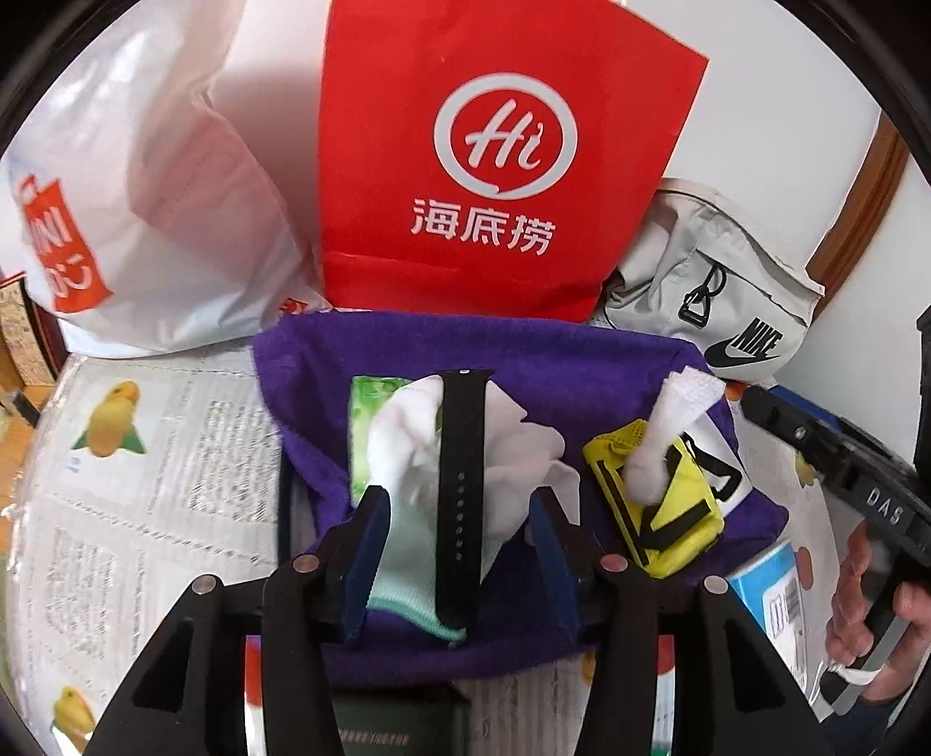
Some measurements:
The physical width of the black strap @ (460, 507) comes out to 2.0 centimetres.
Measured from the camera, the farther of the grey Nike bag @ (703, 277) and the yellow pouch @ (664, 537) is the grey Nike bag.
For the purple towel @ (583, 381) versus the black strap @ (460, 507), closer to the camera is the black strap.
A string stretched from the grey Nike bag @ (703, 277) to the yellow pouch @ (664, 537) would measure 23.1 centimetres.
